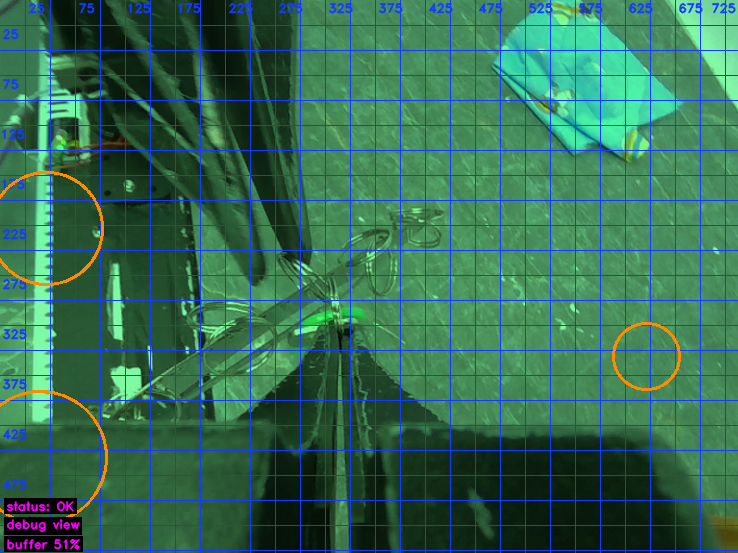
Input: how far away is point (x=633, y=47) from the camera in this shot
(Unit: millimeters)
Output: 688
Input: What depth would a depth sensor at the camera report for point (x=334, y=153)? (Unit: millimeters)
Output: 521
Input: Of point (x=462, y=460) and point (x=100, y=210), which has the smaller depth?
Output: point (x=462, y=460)
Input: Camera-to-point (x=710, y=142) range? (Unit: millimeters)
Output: 637
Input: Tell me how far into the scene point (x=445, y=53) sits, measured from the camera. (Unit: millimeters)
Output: 614
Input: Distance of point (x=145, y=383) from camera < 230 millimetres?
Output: No.
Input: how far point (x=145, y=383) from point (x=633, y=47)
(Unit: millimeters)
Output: 730
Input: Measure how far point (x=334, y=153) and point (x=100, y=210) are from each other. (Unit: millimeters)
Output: 233
